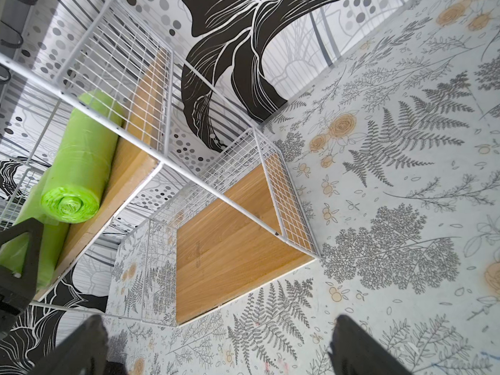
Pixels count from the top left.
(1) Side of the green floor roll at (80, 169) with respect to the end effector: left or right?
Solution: left
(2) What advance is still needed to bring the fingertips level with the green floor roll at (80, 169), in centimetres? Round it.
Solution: 13 cm
